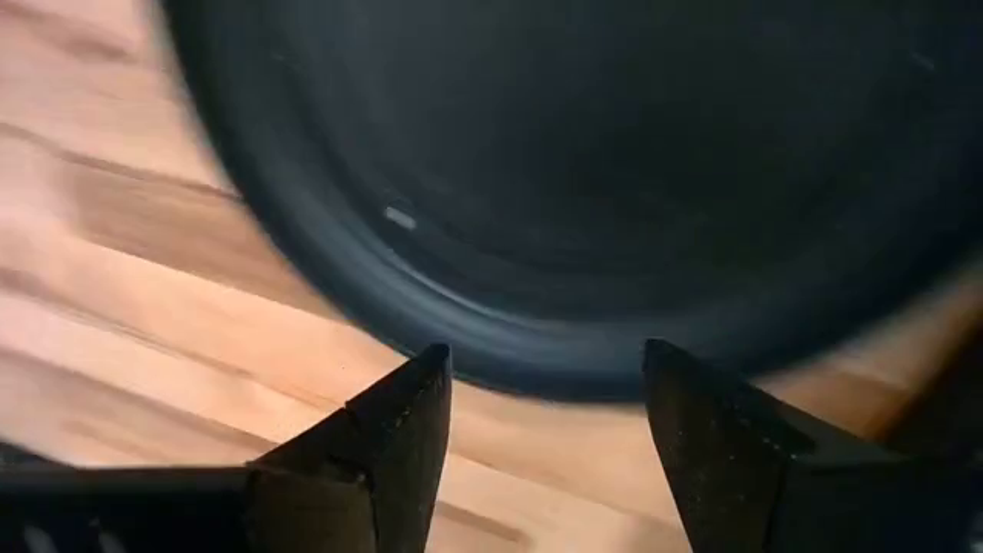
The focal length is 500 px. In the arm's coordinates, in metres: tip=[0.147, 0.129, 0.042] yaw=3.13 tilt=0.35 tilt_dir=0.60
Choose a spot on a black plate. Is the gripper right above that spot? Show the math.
Black plate: pixel (615, 171)
Where the gripper would land: (582, 262)
Offset right in the image ~ 0.006 m
Offset up in the image ~ 0.027 m
Image right, in the arm's axes = (cos(yaw), sin(yaw)) = (cos(3.13), sin(3.13)) = (-1.000, 0.012)
Image up, in the arm's axes = (-sin(yaw), cos(yaw)) = (-0.012, -1.000)
Move = offset right * image right + offset up * image up = 0.006 * (-1.000, 0.012) + 0.027 * (-0.012, -1.000) = (-0.006, -0.027) m
New position = tip + move = (0.147, 0.129) + (-0.006, -0.027) = (0.141, 0.102) m
Length of the move = sqrt((-0.006)**2 + (-0.027)**2) = 0.028 m
Lined up (within 0.02 m)? 0.028 >= 0.02, so no
